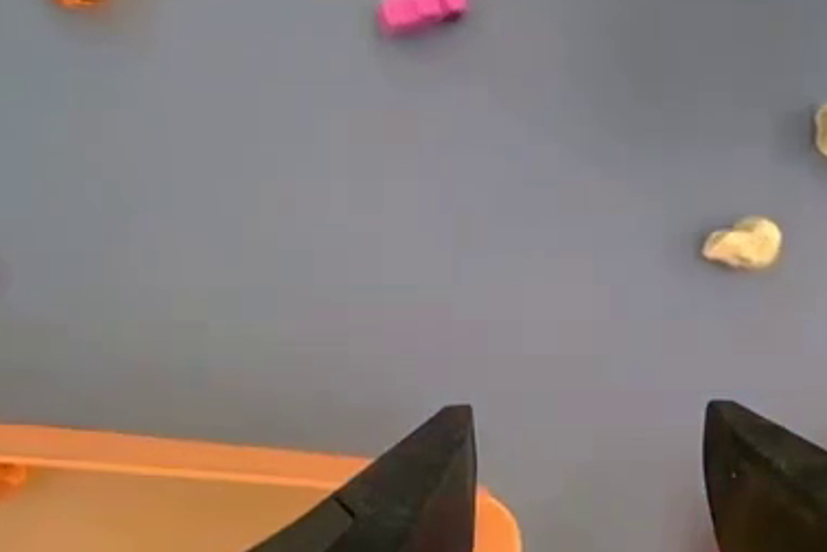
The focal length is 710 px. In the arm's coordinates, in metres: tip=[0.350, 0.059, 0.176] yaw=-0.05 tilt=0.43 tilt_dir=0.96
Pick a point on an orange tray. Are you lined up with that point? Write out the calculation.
Orange tray: at (180, 502)
Spot straight below the gripper: (439, 371)
Offset right in the picture ≈ -0.095 m
Offset up in the picture ≈ -0.048 m
Picture right, in the arm's axes = (cos(yaw), sin(yaw)) = (cos(-0.05), sin(-0.05)) = (0.999, -0.050)
Picture up, in the arm's axes = (-sin(yaw), cos(yaw)) = (0.050, 0.999)
Move = offset right * picture right + offset up * picture up = -0.095 * (0.999, -0.050) + (-0.048) * (0.050, 0.999) = (-0.097, -0.043) m
New position = tip + move = (0.350, 0.059) + (-0.097, -0.043) = (0.253, 0.016) m
Length of the move = sqrt((-0.097)^2 + (-0.043)^2) = 0.106 m
Lined up (within 0.02 m)? 0.106 >= 0.02, so no
